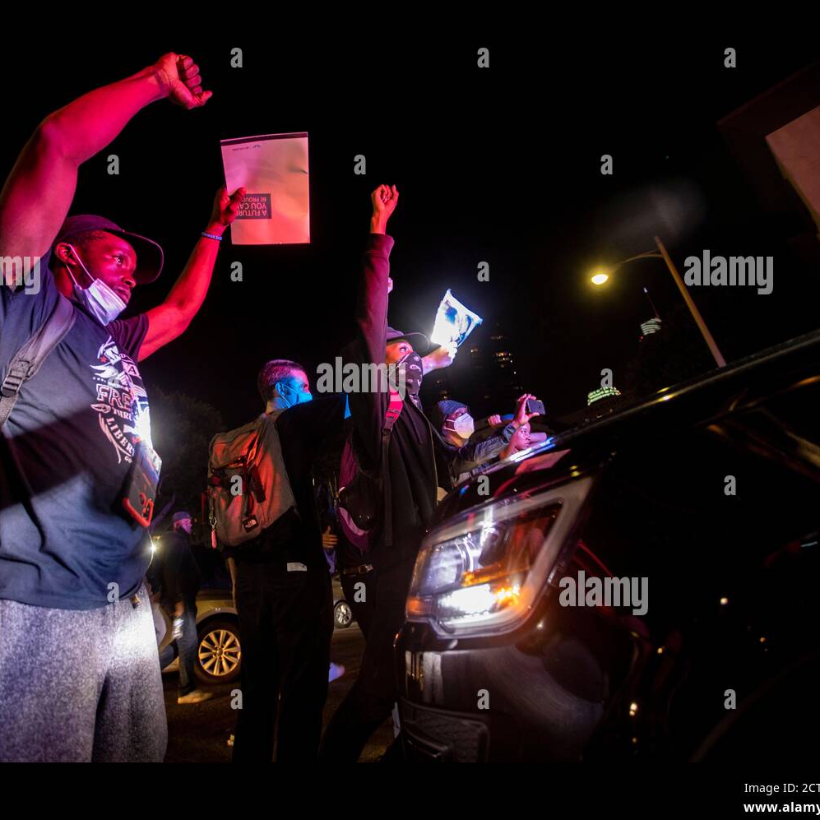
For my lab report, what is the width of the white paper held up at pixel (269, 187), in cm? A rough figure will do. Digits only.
23
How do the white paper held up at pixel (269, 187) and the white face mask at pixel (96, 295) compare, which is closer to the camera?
white face mask
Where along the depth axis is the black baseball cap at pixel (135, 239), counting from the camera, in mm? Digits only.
1287
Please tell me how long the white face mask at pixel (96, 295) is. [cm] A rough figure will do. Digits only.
16
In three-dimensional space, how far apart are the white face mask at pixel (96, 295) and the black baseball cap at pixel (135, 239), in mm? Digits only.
213
